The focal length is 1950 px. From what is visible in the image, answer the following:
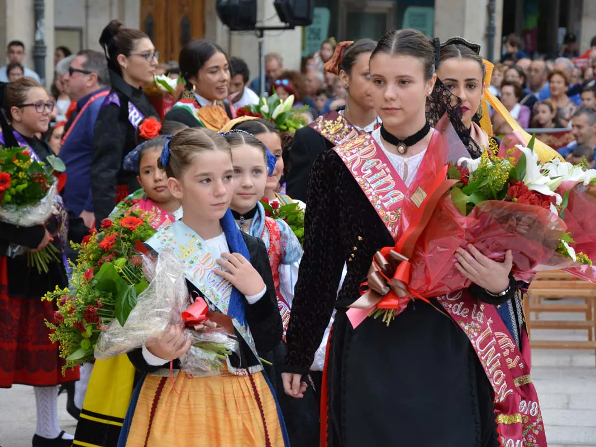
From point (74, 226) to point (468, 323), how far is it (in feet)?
20.0

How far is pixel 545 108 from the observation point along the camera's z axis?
77.7ft

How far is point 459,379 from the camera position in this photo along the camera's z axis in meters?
6.14

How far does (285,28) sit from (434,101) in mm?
14476

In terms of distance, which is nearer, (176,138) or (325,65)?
(176,138)

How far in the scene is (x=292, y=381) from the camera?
22.5 ft

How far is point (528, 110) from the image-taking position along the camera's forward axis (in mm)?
25136

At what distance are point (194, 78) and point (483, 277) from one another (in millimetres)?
6361

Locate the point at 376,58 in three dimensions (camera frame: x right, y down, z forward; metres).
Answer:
(0.26, -0.54, 6.45)

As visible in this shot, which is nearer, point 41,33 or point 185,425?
point 185,425

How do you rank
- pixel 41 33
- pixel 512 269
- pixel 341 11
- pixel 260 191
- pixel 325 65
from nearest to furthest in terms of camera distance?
1. pixel 512 269
2. pixel 260 191
3. pixel 325 65
4. pixel 41 33
5. pixel 341 11

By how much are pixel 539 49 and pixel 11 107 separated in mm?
40570

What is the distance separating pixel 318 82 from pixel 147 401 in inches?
964

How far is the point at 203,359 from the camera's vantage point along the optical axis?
6.63 metres

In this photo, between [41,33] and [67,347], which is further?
[41,33]

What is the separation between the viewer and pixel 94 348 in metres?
6.64

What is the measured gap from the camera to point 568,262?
19.9 ft

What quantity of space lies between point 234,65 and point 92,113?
8.49m

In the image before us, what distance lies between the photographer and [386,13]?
47.4 metres

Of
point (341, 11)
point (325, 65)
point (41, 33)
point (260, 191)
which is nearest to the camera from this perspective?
point (260, 191)

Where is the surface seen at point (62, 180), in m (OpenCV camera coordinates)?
(-1.38, -0.25, 11.41)

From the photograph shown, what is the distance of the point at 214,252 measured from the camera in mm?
6885

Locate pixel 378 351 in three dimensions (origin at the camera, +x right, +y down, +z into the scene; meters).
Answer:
(0.26, 0.41, 6.20)
